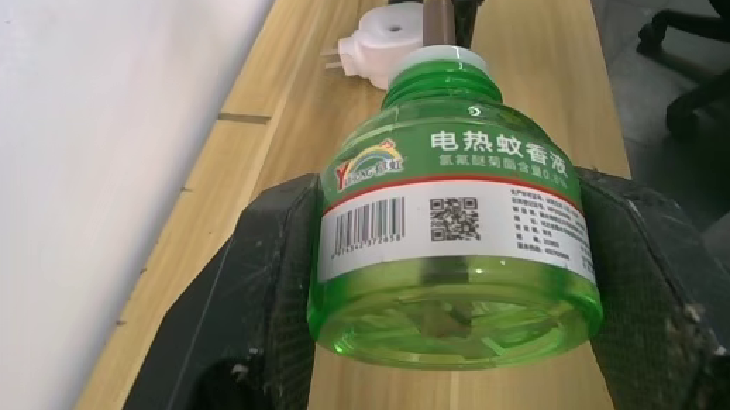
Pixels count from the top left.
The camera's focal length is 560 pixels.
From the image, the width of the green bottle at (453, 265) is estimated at 3.7 centimeters.
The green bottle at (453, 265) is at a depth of 6.6 centimeters.
